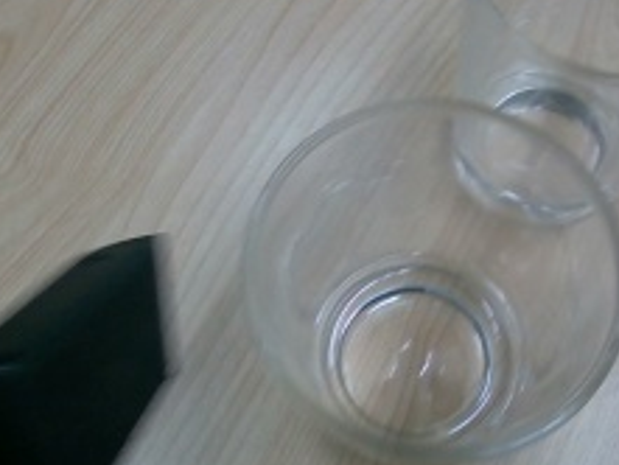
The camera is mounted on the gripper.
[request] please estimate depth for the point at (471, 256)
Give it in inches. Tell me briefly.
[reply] The point at (471, 256) is at a depth of 8 inches.
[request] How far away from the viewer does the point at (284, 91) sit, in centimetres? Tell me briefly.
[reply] Seen from the camera, the point at (284, 91) lies at a depth of 24 centimetres.
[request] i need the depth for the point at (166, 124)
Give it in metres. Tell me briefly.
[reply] The z-distance from the camera to the point at (166, 124) is 0.24 metres.
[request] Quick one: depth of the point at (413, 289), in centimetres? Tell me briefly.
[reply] The point at (413, 289) is at a depth of 20 centimetres.
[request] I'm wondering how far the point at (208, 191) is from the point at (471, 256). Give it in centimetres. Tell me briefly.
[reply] As the crow flies, the point at (471, 256) to the point at (208, 191) is 10 centimetres.
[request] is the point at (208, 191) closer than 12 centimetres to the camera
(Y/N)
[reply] N
